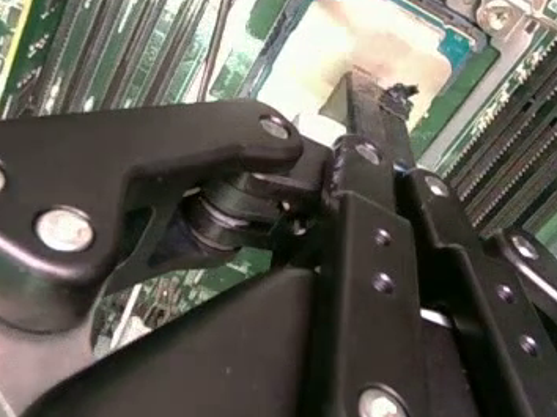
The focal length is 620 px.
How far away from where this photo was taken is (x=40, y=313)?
0.223 ft

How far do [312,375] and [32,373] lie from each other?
29mm

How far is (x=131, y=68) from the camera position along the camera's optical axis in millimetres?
175

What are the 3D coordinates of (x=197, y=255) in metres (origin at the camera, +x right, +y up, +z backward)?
(-0.014, -0.008, -0.108)

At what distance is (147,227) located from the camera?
0.320ft

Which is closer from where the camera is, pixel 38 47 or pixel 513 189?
pixel 38 47

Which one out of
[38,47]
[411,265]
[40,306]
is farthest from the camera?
[38,47]

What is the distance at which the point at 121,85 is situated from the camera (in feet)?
0.585

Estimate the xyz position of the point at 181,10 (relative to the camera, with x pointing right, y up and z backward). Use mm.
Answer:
(-26, 53, -164)

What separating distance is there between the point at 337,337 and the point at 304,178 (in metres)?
0.046

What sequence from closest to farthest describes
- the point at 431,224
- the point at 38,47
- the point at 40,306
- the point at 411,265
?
the point at 40,306
the point at 411,265
the point at 431,224
the point at 38,47

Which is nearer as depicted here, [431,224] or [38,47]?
[431,224]

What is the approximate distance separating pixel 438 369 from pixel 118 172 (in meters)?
0.050

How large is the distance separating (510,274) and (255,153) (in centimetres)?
4.6

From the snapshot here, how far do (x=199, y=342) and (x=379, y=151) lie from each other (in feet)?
0.238

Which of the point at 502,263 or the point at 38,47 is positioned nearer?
the point at 502,263

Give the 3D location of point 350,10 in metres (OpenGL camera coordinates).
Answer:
(0.018, 0.051, -0.154)

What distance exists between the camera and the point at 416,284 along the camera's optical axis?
87 mm

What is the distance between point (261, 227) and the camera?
11.2cm

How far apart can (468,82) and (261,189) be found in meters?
0.092

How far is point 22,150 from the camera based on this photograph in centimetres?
7.7

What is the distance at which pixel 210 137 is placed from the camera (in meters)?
0.100

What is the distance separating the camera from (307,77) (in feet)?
0.546
